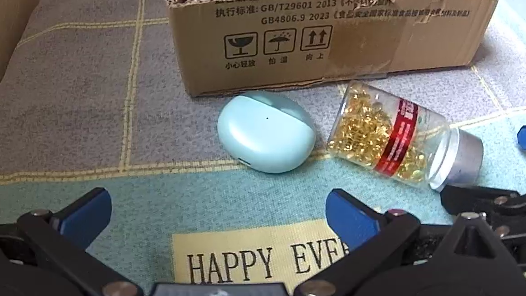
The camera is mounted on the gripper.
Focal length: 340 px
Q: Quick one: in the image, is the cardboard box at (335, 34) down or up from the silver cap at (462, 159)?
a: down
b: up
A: b
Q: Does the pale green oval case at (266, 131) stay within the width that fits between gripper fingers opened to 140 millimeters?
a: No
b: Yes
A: b
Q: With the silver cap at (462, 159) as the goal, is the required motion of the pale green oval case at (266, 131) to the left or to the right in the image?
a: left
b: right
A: b
